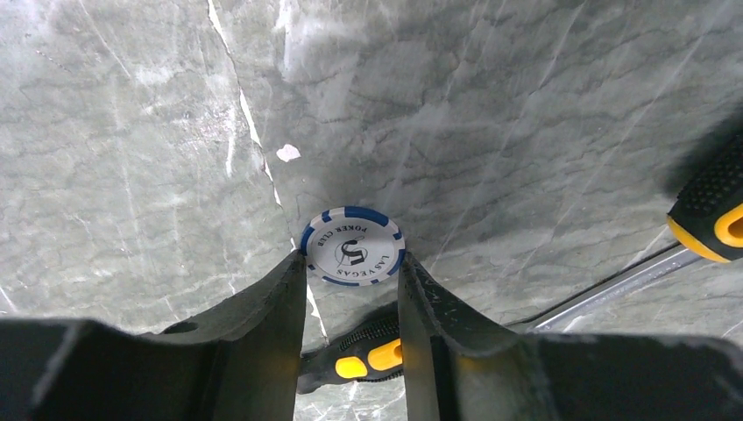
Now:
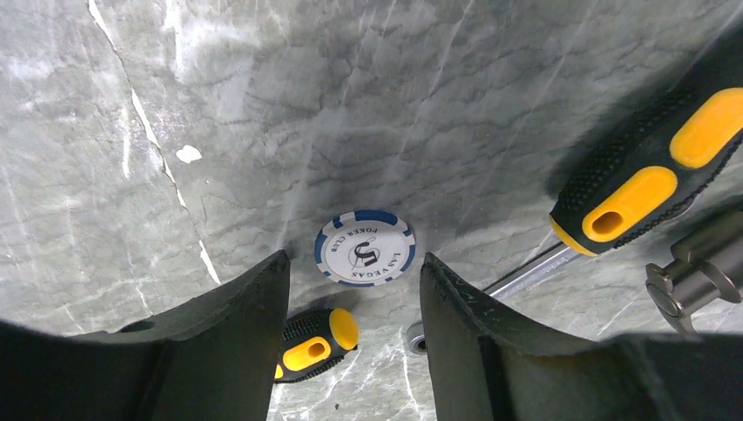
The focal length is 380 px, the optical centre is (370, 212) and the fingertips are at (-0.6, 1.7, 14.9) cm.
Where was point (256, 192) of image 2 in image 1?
[350, 190]
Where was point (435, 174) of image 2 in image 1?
[536, 172]
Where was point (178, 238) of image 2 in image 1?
[271, 235]
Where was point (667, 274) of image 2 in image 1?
out of view
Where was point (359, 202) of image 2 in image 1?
[453, 200]
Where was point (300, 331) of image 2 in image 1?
[386, 331]
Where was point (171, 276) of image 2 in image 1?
[261, 272]
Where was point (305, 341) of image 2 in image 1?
[391, 341]
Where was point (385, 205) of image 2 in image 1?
[480, 204]
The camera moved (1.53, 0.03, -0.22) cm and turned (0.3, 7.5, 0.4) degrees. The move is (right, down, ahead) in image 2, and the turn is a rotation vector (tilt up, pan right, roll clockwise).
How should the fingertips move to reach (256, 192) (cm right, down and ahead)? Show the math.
Match in image 1: (350, 190)
Lens distortion: small
Without the rotation = (350, 190) rotated by (-0.3, -7.5, -0.4) degrees = (299, 192)
Shift in x = 299 - 256 = 43 px
Pixels from centre = 299 - 370 = -71 px
Depth = (focal length × move right - pixels from centre × move ahead) / shift = (380 × 1.53 - (-71) × (-0.22)) / 43 = (581.4 - 15.62) / 43 = 565.78 / 43 = 13.2 cm
Right of the camera = (x - centre x) × depth / focal length = (256 - 370) × 13.2 / 380 = -4.0 cm
Down from the camera = (y - centre y) × depth / focal length = (192 - 212) × 13.2 / 380 = -0.7 cm
Offset = (right, down, depth) - fingertips = (-4.0, -0.7, 13.2) - (-0.6, 1.7, 14.9) = (-3.4, -2.4, -1.7) cm
Between the fingers? no
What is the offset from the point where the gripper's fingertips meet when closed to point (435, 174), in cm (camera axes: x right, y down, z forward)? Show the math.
Match in image 1: (536, 172)
Lens distortion: small
Without the rotation = (536, 172) rotated by (-0.3, -7.5, -0.4) degrees = (479, 175)
Shift in x = 479 - 435 = 44 px
Pixels from centre = 479 - 370 = 109 px
Depth = (focal length × move right - pixels from centre × move ahead) / shift = (380 × 1.53 - 109 × (-0.22)) / 44 = (581.4 - (-23.98)) / 44 = 605.38 / 44 = 13.8 cm
Right of the camera = (x - centre x) × depth / focal length = (435 - 370) × 13.8 / 380 = 2.4 cm
Down from the camera = (y - centre y) × depth / focal length = (174 - 212) × 13.8 / 380 = -1.4 cm
Offset = (right, down, depth) - fingertips = (2.4, -1.4, 13.8) - (-0.6, 1.7, 14.9) = (3.0, -3.1, -1.1) cm
Between the fingers? no
